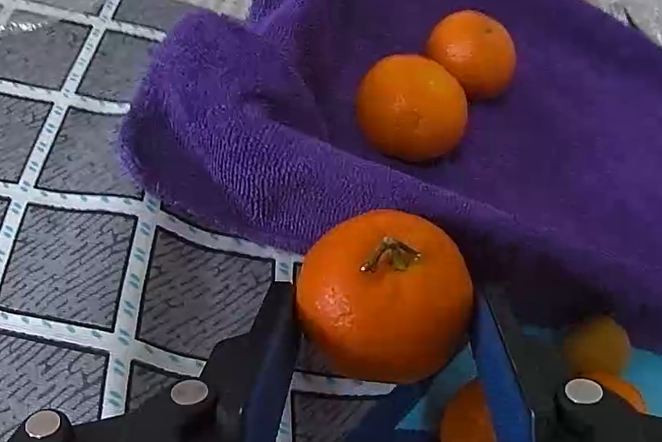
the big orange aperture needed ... 38 mm
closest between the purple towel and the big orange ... the big orange
